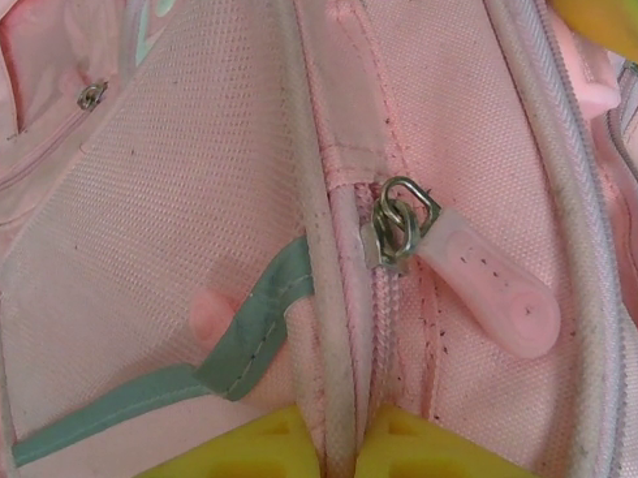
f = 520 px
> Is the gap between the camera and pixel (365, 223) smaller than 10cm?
yes
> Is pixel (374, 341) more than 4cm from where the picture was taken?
yes
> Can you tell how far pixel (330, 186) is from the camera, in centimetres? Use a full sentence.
From the lens, pixel (330, 186) is about 9cm away.
